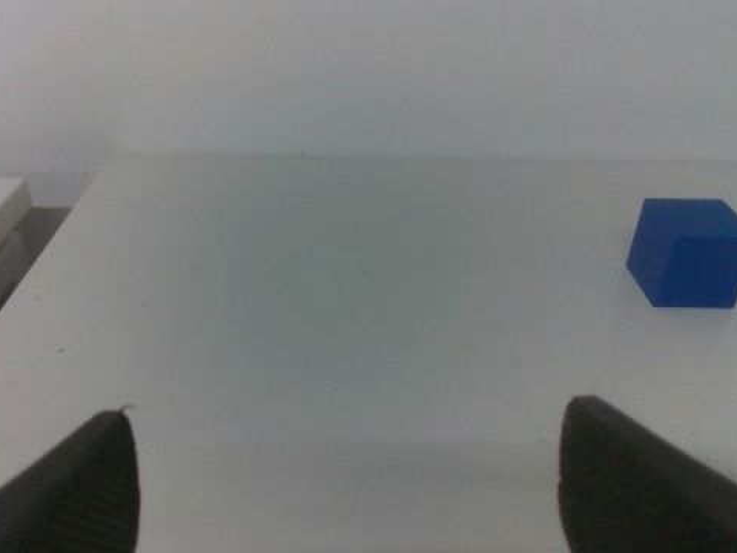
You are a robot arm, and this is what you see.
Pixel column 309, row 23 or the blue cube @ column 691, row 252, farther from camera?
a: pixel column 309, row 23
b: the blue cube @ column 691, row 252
a
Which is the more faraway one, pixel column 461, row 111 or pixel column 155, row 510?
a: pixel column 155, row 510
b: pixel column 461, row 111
b
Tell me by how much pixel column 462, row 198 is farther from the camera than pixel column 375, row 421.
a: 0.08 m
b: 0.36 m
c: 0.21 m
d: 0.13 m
c
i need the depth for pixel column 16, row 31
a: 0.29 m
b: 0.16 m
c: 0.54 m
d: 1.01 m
c
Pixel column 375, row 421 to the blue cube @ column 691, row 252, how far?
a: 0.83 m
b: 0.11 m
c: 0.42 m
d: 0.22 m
d
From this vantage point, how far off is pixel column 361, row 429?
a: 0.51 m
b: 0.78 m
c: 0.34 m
c
